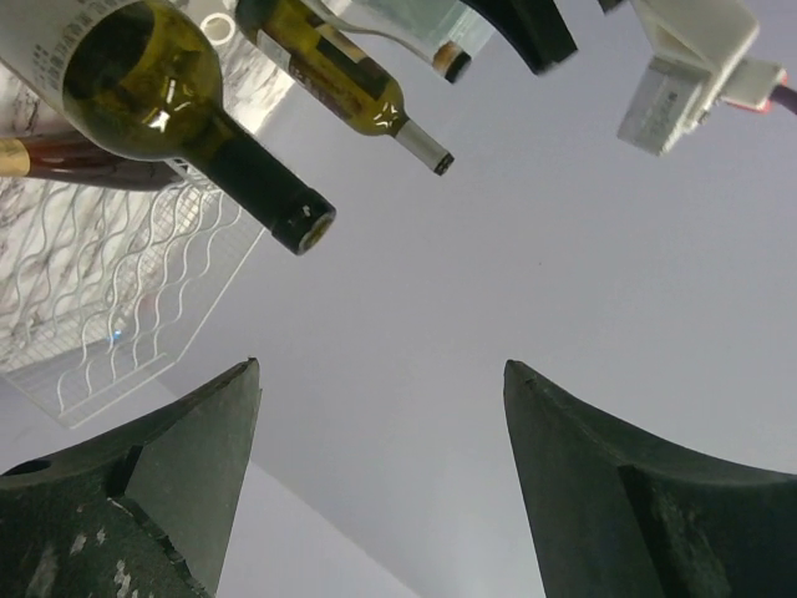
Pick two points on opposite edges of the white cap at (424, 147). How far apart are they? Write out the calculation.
Actual size ≈ 6.9 cm
Opposite edges: (401, 128), (448, 167)
Apparent size = √((448 − 401)² + (167 − 128)²) = 61 px
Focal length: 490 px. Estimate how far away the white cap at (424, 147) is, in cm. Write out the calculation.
Distance from the camera = focal length × actual size ÷ apparent size = 490 × 6.9 ÷ 61 = 55.4 cm
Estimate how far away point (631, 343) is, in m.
0.79
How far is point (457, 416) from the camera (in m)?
0.86
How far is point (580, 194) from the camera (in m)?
0.77
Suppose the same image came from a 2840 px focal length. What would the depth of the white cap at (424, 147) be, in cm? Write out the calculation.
Distance from the camera = focal length × actual size ÷ apparent size = 2840 × 6.9 ÷ 61 = 321.2 cm
